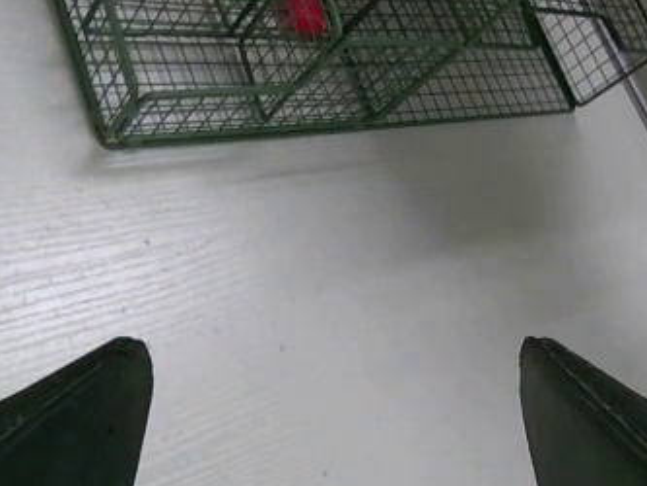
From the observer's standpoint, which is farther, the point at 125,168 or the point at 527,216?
the point at 527,216

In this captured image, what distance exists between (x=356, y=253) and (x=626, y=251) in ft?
0.847

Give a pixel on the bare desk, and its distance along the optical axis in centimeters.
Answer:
(358,298), 41.6 centimeters

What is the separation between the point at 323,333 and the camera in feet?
1.291

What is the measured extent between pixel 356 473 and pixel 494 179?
0.241 metres

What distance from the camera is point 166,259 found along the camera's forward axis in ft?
1.194

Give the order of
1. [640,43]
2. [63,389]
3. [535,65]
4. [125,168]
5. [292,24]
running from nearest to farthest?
[63,389], [125,168], [292,24], [535,65], [640,43]

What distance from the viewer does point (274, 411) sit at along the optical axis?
0.361m

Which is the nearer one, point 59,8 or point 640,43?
point 59,8

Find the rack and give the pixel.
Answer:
(321, 82)

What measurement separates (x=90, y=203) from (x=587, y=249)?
357mm

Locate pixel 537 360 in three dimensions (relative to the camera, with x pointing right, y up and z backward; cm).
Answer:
(3.8, -2.1, -13.3)

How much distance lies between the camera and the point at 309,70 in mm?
382

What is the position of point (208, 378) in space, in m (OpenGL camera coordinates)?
(-0.052, -0.062, -0.350)

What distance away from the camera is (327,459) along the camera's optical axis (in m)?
0.365

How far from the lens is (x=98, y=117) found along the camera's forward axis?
14.61 inches

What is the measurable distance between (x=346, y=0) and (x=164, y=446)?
320mm

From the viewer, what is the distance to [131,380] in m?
0.138

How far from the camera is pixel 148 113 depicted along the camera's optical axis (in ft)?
1.281
